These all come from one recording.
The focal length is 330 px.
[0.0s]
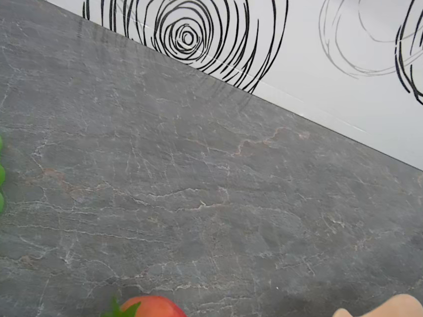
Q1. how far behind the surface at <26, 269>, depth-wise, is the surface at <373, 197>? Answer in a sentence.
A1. How much farther the surface at <373, 197> is than the surface at <26, 269> from the camera: 12.4 inches.

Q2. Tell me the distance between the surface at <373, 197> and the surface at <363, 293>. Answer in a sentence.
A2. Going straight from the surface at <373, 197> to the surface at <363, 293> covers 8.0 inches.

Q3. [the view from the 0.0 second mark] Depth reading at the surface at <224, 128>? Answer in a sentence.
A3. Seen from the camera, the surface at <224, 128> lies at a depth of 18.3 inches.

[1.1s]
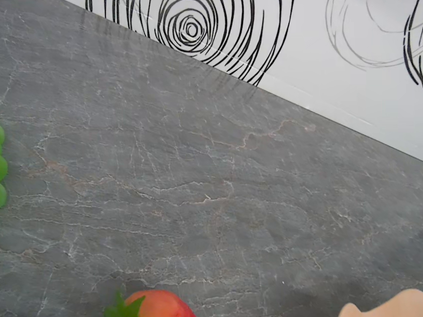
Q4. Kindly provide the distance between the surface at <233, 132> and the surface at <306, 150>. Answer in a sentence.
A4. The surface at <233, 132> and the surface at <306, 150> sit about 5.1 inches from each other.

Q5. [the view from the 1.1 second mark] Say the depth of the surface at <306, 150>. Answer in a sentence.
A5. Seen from the camera, the surface at <306, 150> lies at a depth of 19.9 inches.

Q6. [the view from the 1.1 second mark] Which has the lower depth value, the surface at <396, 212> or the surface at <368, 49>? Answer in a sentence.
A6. Looking at the surface at <396, 212> and the surface at <368, 49>, the camera sits closer to the surface at <396, 212>.

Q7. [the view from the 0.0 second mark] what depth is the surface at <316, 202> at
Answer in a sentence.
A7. The surface at <316, 202> has a depth from the camera of 17.6 inches.

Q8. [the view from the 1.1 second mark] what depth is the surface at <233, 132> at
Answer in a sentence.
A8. From where the picture was taken, the surface at <233, 132> is about 17.5 inches away.

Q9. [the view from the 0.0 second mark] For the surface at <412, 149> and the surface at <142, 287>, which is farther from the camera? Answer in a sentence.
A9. Depth comparison of the surface at <412, 149> and the surface at <142, 287>: the farther is the surface at <412, 149>.

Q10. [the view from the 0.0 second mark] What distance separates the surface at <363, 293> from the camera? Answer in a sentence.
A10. The photo places the surface at <363, 293> at a depth of 14.5 inches.

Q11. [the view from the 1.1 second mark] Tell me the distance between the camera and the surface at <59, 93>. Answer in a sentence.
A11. In camera coordinates, the surface at <59, 93> has a depth of 13.5 inches.

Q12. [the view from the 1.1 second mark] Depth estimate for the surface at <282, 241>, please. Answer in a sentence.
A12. The range from the camera to the surface at <282, 241> is 13.8 inches.

